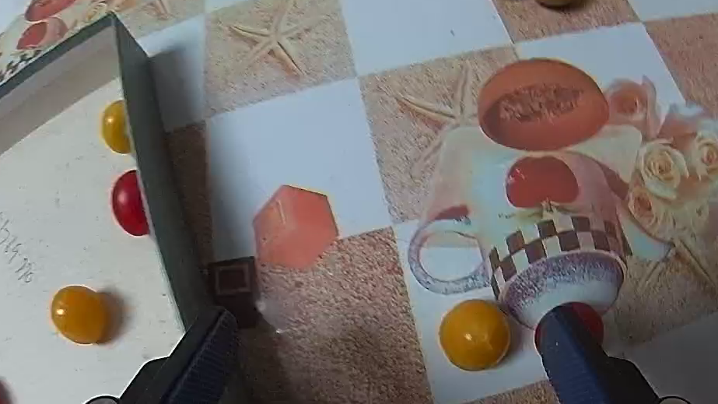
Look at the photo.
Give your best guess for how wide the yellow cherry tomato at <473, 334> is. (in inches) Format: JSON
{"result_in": 0.9}

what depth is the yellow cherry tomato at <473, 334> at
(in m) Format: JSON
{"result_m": 0.132}

